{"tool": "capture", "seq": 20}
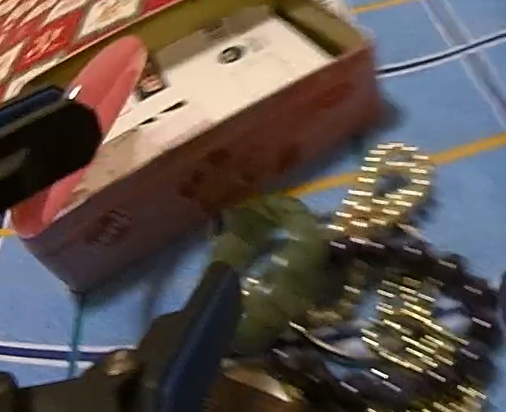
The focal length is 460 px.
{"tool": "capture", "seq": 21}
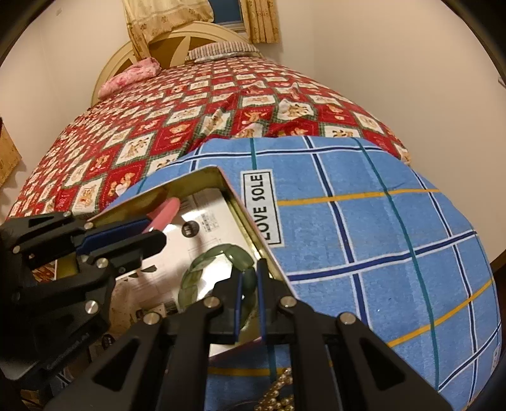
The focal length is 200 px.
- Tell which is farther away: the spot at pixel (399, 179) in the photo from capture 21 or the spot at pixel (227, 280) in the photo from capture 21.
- The spot at pixel (399, 179) in the photo from capture 21.
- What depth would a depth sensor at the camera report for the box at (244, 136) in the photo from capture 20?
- 203 mm.
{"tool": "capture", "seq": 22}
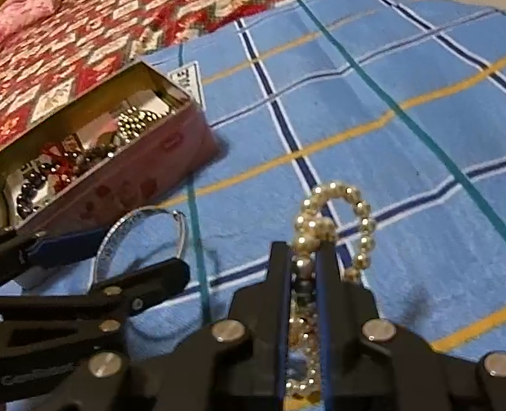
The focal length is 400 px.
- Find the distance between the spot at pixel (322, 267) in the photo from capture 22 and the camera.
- 106 mm.
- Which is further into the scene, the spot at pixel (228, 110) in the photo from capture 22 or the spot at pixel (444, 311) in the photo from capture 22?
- The spot at pixel (228, 110) in the photo from capture 22.
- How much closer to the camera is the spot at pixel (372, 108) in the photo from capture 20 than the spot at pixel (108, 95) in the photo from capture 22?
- 148 mm.
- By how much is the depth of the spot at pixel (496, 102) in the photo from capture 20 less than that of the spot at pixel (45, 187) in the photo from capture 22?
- 133 mm.
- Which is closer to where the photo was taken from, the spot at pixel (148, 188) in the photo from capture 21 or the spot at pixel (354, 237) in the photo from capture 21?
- The spot at pixel (354, 237) in the photo from capture 21.
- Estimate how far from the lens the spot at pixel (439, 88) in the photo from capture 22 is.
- 246 mm.
